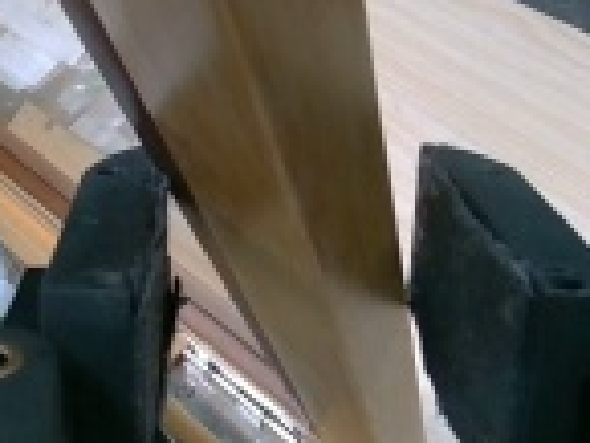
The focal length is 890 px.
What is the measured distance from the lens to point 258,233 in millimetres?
93

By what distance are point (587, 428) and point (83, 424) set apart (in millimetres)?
42

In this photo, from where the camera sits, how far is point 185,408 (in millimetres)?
222

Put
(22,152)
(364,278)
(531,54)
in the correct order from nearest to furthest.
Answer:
1. (364,278)
2. (22,152)
3. (531,54)

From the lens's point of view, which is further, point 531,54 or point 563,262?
point 531,54

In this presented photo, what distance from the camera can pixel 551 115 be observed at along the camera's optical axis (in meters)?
0.391

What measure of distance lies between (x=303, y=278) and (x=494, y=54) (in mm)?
343

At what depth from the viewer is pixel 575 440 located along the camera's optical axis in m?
0.079

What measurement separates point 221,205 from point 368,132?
2.0 cm

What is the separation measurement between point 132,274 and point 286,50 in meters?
0.023

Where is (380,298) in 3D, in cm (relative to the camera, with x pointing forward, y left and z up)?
(10.7, -1.0, -0.9)

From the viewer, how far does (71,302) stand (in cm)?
7.1

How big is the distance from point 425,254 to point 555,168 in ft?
0.945

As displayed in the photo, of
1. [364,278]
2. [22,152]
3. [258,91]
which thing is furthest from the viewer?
[22,152]

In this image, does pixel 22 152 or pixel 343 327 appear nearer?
pixel 343 327

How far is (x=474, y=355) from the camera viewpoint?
0.282 ft

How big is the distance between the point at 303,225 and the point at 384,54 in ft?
1.121

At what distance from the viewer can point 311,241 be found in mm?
86

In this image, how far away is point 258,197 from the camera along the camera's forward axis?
0.085 metres

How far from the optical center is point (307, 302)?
0.099 m

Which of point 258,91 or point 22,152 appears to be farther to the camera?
point 22,152

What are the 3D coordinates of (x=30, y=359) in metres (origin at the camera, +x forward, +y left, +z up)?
(0.068, 0.020, -0.011)

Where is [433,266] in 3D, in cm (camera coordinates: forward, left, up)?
(9.8, -1.5, -0.5)
